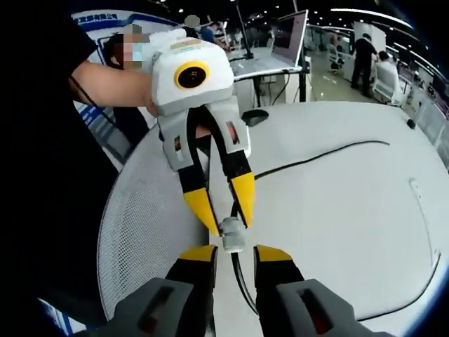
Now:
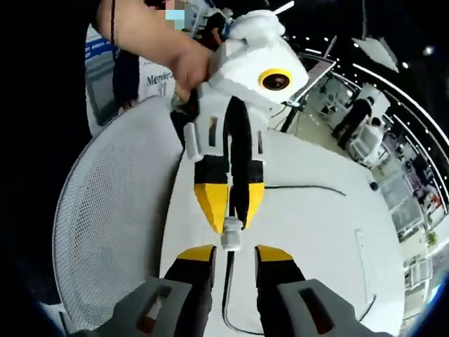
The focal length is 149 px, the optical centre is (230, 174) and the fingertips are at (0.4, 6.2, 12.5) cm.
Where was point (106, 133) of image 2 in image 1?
[125, 173]
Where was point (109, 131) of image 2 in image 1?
[127, 170]
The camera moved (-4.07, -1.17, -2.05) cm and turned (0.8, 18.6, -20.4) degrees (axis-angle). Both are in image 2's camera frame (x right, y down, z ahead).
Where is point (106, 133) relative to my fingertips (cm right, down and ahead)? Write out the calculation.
Same point in image 1: (125, 173)
Lens distortion: too large to triangulate
Depth by eye ≈ 17.3 cm
Right of the camera ≈ -20.1 cm
Down from the camera ≈ -6.6 cm
From the fingertips = (right, down, depth) - fingertips = (-20.1, -6.6, 17.3) - (0.4, 6.2, 12.5) = (-20.5, -12.8, 4.8) cm
Would closing now pinch that exact spot? no
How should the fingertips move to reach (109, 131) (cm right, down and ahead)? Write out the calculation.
Same point in image 1: (127, 170)
Lens distortion: too large to triangulate
Depth by eye ≈ 17.8 cm
Right of the camera ≈ -20.0 cm
Down from the camera ≈ -7.0 cm
From the fingertips = (right, down, depth) - fingertips = (-20.0, -7.0, 17.8) - (0.4, 6.2, 12.5) = (-20.4, -13.2, 5.3) cm
Would closing now pinch that exact spot? no
